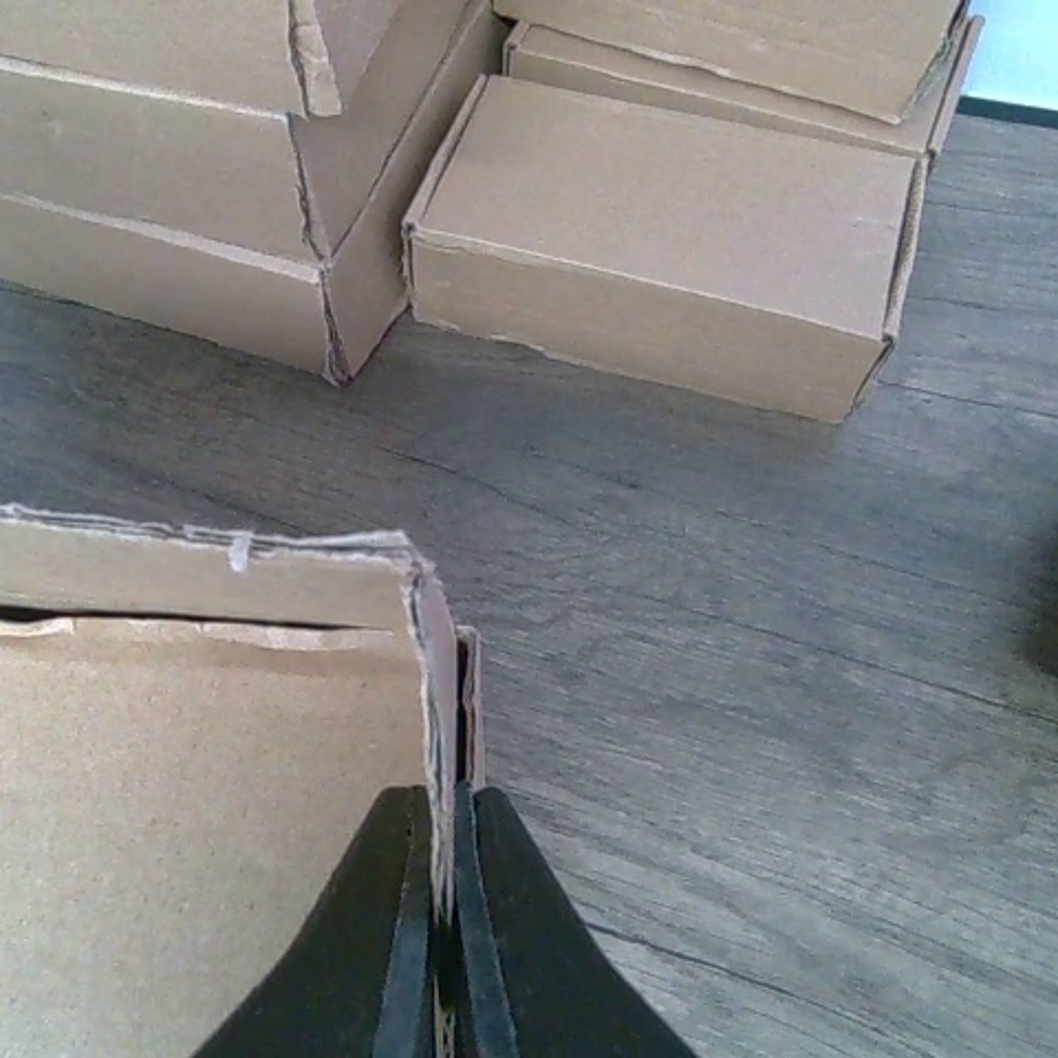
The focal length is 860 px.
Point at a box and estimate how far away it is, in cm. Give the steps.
Pixel: (721, 258)
Edges: (415, 201), (902, 294)
Apparent size = √((902 − 415)² + (294 − 201)²) = 496 px
True size ≈ 18.1 cm
Distance = focal length × true size / apparent size = 860 × 18.1 / 496 = 31.4 cm
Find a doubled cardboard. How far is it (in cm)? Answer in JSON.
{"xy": [294, 56], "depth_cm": 23.3}
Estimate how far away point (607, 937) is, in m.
0.26
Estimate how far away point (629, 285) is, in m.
0.31
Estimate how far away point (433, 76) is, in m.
0.34
